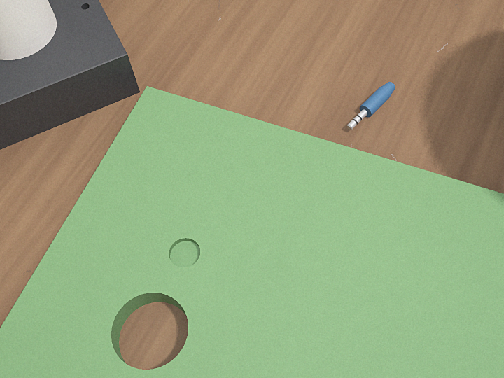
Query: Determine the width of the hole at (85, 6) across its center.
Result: 0.4 centimetres
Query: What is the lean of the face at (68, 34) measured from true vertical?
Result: 90 degrees
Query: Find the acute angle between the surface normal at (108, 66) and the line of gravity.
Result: 89 degrees
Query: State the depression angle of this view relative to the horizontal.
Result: 61 degrees
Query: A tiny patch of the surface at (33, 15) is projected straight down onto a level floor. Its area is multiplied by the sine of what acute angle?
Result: 0 degrees
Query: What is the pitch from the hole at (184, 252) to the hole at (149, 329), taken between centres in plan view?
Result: 3.7 centimetres
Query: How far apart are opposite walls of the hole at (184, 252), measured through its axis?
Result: 1.4 centimetres
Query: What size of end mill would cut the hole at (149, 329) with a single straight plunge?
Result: 3.3 centimetres
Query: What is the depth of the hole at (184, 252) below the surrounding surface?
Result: 0.3 centimetres
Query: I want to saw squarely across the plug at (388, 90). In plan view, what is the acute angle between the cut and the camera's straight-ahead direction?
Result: 47 degrees
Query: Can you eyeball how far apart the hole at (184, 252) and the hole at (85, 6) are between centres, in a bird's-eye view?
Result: 14.9 centimetres
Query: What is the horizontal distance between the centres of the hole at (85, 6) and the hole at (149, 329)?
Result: 17.8 centimetres
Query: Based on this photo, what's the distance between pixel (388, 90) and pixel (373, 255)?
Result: 9.8 centimetres
